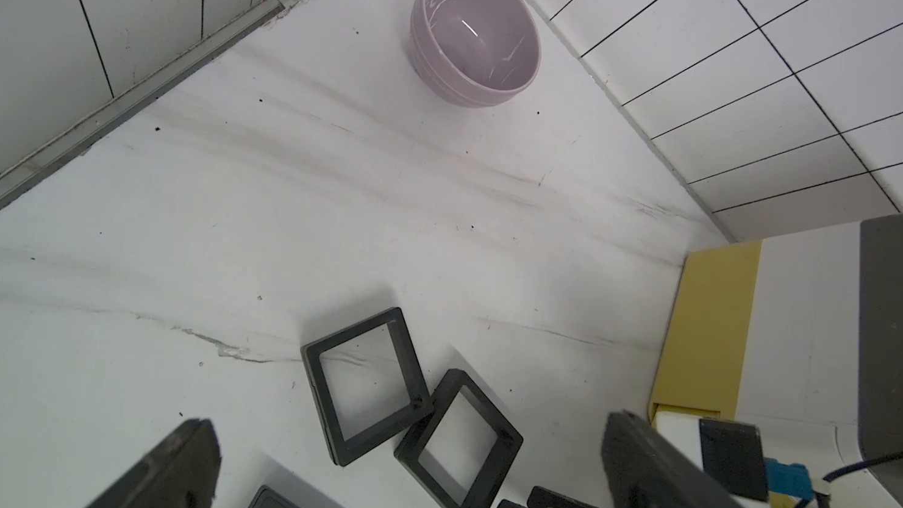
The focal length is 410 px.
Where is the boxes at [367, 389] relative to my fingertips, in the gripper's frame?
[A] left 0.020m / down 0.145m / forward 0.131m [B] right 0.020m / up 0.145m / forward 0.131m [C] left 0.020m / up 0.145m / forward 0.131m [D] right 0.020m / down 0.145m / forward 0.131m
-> [A]
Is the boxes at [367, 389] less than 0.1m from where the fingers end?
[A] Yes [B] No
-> [B]
